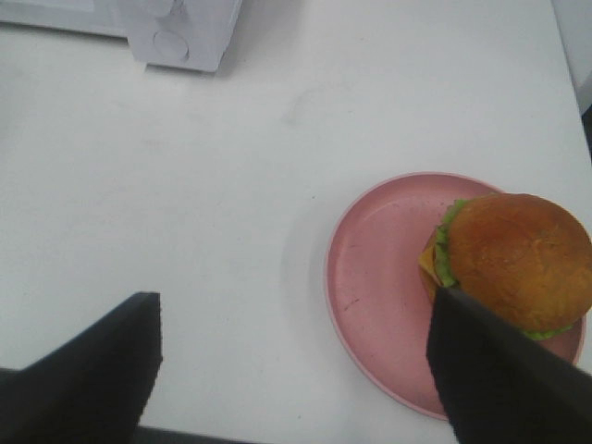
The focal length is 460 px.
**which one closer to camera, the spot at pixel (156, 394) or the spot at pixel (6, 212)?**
spot at pixel (156, 394)

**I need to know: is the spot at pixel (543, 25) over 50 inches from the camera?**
no

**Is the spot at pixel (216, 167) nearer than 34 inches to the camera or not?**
yes

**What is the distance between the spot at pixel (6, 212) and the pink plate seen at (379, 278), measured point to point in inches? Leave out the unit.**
13.6

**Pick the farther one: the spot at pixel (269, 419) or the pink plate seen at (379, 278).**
pink plate seen at (379, 278)

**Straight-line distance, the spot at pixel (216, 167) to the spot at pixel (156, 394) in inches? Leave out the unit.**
8.4

